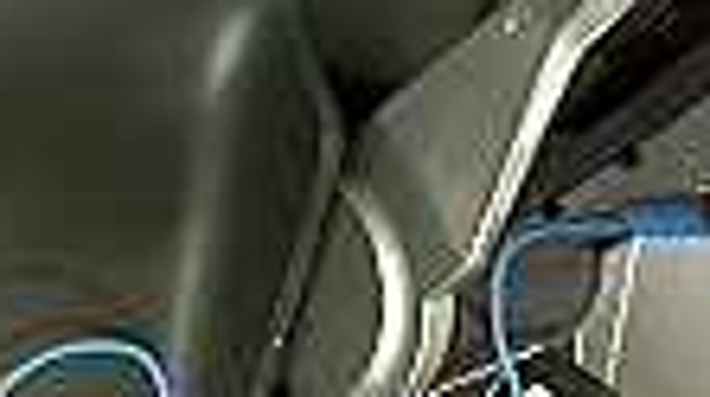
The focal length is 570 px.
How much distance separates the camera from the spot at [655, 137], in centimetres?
18.7 cm.

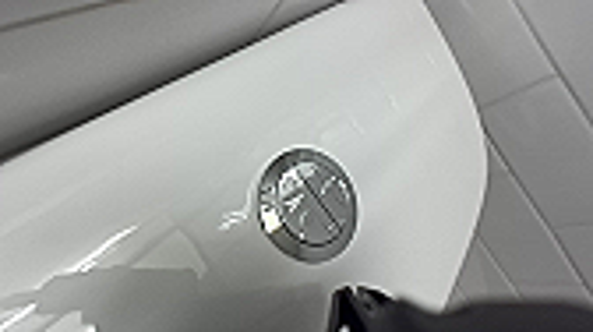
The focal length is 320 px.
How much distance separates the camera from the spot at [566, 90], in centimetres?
26.1 cm.

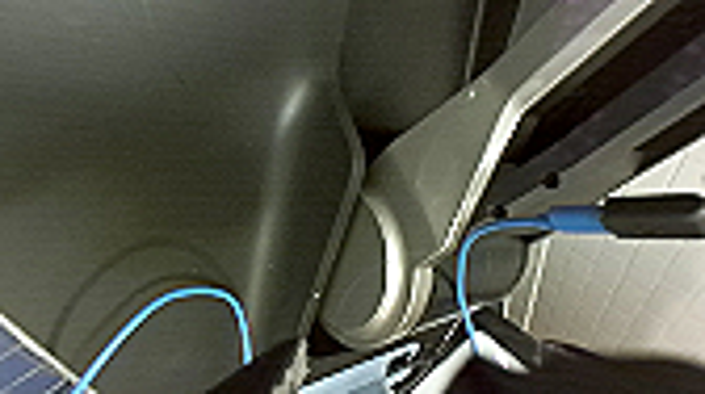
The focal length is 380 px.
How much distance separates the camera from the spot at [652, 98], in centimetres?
16.5 cm.

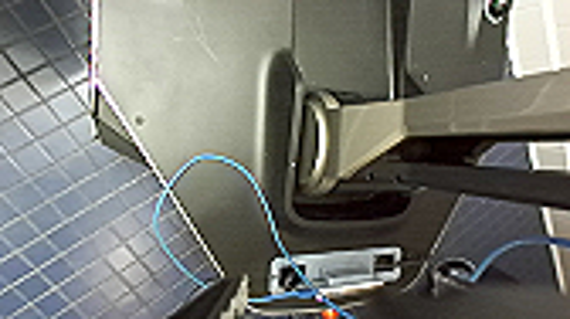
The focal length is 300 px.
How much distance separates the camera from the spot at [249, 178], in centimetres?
38.8 cm.

